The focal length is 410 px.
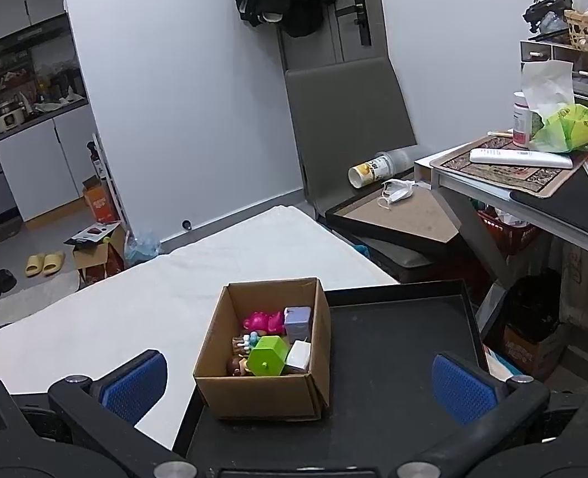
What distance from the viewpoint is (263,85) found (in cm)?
184.0

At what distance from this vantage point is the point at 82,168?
8.642 feet

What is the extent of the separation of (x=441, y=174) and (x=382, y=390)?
0.33 m

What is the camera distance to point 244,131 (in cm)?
189.1

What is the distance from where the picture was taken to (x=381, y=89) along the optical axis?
1.18 m

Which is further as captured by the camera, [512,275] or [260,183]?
[260,183]

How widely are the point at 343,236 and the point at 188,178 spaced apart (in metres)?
1.11

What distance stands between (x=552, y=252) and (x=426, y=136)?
1.701ft

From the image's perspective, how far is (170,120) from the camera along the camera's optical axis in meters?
1.72

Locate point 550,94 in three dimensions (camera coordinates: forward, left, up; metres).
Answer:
(0.552, -0.417, 0.241)

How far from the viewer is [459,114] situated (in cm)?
104.4

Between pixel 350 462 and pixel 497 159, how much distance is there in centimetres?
46.8

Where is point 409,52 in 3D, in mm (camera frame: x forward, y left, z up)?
(1115, -341, 561)

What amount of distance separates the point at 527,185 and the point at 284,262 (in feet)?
1.65

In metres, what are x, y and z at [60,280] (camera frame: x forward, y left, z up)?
(1.825, 1.167, -0.200)

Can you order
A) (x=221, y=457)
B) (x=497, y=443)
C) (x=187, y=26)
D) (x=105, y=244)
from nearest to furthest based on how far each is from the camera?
1. (x=497, y=443)
2. (x=221, y=457)
3. (x=187, y=26)
4. (x=105, y=244)

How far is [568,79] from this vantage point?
553mm

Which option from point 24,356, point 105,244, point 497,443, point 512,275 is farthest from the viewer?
point 105,244

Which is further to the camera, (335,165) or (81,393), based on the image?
(335,165)

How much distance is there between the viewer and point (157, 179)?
179.2 centimetres

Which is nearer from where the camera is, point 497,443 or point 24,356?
point 497,443

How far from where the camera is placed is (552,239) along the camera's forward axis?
2.935 feet

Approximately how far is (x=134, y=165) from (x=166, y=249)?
0.41 metres
